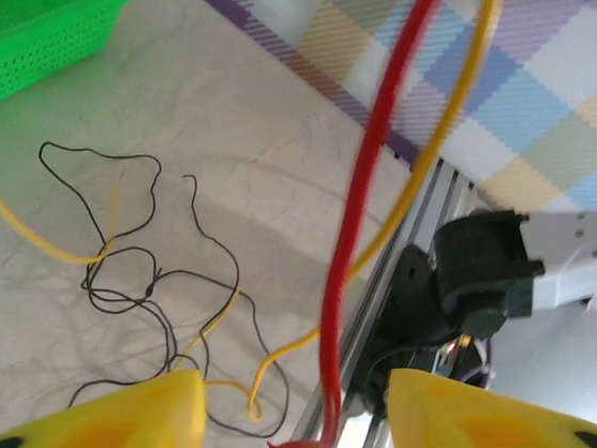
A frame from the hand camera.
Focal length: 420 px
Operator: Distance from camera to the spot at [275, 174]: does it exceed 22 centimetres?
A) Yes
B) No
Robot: A
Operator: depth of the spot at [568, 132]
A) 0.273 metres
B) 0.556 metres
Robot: B
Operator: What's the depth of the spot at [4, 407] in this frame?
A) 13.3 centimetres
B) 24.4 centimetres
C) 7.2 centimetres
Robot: B
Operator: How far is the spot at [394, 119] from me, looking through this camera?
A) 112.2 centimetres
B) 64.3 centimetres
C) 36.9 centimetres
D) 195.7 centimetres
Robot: B
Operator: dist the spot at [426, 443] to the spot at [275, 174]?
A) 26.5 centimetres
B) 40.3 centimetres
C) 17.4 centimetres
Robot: B
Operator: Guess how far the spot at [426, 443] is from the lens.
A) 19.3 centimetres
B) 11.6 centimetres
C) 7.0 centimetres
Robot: C
